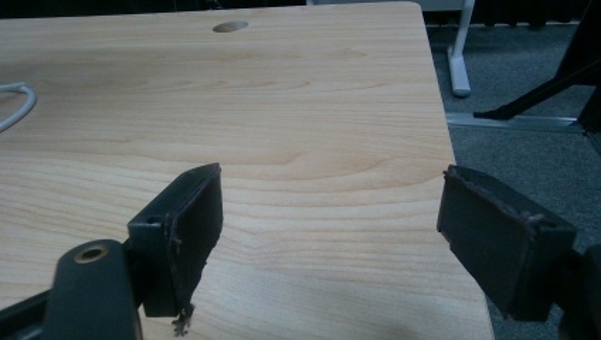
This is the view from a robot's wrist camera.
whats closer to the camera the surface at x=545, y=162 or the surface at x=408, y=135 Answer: The surface at x=408, y=135
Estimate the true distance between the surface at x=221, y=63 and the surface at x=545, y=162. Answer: 111.7 centimetres
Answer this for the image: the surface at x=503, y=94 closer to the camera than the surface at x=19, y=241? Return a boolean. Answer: False
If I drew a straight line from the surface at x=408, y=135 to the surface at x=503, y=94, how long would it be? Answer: 141.6 centimetres
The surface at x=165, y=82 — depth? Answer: 30.4 centimetres
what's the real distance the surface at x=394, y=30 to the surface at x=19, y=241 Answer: 37.6 centimetres
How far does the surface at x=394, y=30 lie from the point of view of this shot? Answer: 35.0 centimetres
